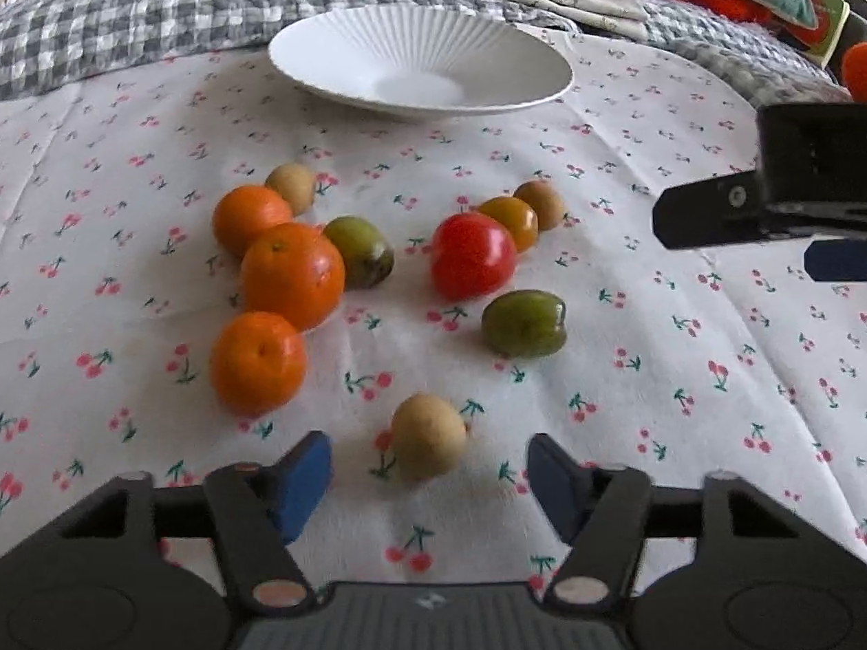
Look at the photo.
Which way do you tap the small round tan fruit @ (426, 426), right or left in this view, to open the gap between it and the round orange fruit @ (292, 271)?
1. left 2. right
2. right
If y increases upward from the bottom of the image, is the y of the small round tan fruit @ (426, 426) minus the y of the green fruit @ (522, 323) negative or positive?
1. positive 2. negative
2. negative
